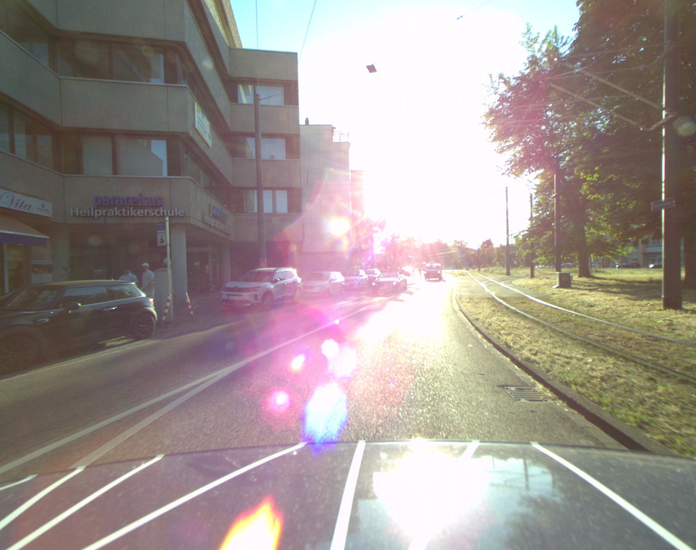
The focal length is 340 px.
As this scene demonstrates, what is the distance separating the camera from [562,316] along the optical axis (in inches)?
394

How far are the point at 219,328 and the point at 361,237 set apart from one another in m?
61.3

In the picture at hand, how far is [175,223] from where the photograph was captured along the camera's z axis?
14.6 m

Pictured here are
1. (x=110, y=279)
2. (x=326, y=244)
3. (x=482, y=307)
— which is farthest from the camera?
(x=326, y=244)

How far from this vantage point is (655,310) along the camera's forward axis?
9.42 meters

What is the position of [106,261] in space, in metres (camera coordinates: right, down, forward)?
(-14.79, -0.86, 21.41)

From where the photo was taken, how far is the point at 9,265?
565 inches

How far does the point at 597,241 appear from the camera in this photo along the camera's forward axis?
67.7ft

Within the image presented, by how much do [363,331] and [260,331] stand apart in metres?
2.85

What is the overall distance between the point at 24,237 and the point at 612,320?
17.8 metres

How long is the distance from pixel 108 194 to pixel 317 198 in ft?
87.8

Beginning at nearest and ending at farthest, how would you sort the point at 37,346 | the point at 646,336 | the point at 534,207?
the point at 37,346, the point at 646,336, the point at 534,207

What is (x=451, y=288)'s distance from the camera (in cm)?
2407

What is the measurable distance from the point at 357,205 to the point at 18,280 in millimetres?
61429

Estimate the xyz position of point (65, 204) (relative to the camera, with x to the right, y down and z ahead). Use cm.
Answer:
(-1134, -285, 1406)

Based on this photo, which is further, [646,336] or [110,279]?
[110,279]

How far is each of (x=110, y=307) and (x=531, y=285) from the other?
21592 millimetres

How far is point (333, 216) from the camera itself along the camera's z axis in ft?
130

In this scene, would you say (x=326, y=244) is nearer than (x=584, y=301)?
No

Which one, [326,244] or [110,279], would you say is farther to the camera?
[326,244]

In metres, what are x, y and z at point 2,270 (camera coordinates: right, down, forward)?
(-12.54, -0.16, 12.83)

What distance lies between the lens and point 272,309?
47.2ft

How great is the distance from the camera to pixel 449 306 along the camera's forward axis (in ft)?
46.0
